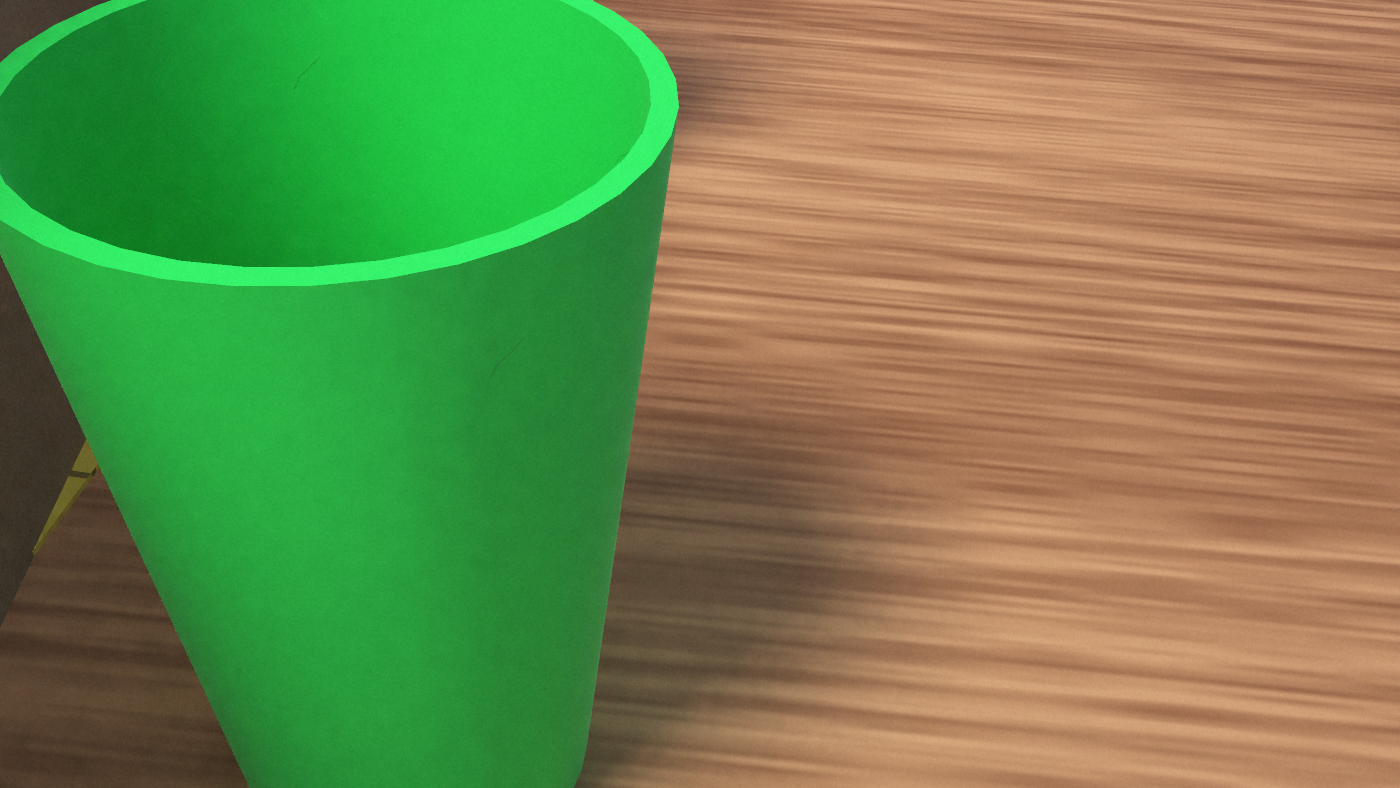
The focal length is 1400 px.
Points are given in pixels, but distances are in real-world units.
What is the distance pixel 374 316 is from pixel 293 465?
2.1 cm

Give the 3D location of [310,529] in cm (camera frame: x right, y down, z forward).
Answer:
(-4.0, 1.4, 14.4)

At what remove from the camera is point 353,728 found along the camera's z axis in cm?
17.0

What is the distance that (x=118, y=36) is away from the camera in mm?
164

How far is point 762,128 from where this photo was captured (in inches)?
14.99

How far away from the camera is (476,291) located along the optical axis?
5.05 inches

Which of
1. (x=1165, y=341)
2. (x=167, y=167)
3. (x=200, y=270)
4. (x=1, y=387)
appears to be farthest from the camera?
(x=1165, y=341)

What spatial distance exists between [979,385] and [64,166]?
0.627 ft

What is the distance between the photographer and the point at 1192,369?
0.30 meters

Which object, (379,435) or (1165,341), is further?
(1165,341)

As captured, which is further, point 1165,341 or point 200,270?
point 1165,341

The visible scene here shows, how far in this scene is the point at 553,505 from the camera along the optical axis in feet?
0.52

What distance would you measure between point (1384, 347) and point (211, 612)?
26.1 centimetres

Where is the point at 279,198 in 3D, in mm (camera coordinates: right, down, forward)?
(-57, -26, 188)

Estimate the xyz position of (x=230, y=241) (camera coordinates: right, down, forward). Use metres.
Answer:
(-0.063, -0.020, 0.187)

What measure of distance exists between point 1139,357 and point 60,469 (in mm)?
221

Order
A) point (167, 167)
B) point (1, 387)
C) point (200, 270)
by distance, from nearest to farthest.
1. point (200, 270)
2. point (167, 167)
3. point (1, 387)

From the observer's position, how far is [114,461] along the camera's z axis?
0.15m

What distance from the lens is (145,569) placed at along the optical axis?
0.804ft

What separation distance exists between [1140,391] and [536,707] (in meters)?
0.17

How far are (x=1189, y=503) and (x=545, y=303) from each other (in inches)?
6.91

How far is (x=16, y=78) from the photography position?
150 mm

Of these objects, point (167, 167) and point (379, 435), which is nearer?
point (379, 435)
